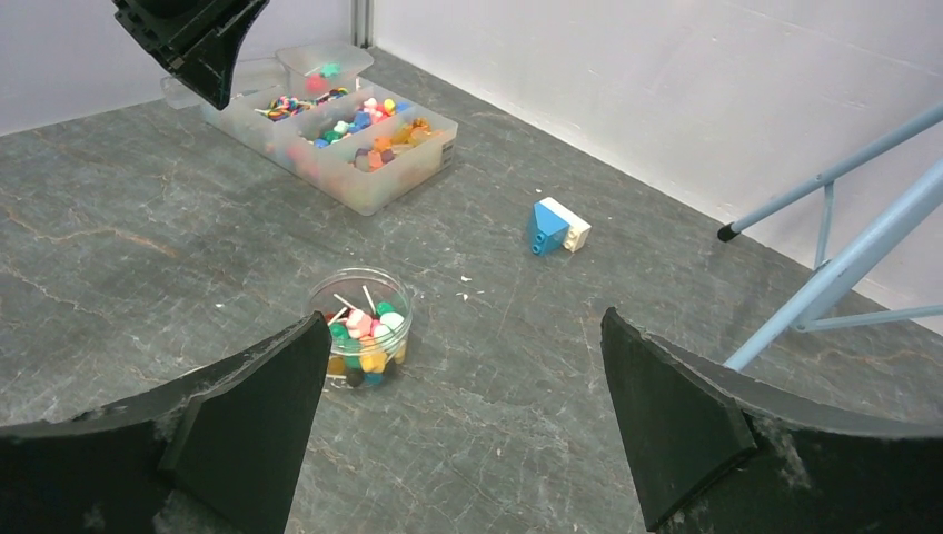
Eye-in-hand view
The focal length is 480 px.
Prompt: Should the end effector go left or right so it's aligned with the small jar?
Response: left

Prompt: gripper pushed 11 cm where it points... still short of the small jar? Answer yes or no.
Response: yes

